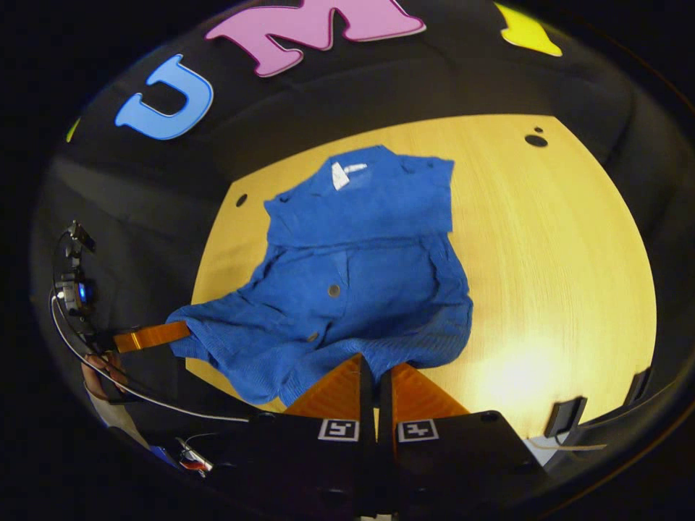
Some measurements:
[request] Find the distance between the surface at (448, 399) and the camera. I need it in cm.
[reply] 7.9 centimetres.
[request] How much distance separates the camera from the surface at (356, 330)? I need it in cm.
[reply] 32.8 centimetres.
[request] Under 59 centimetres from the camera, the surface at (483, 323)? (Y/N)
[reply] Y.
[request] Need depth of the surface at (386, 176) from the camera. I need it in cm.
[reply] 42.6 centimetres.
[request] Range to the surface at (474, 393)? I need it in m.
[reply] 0.227 metres.
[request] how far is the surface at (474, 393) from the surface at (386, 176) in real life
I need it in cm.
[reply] 44.8 centimetres.
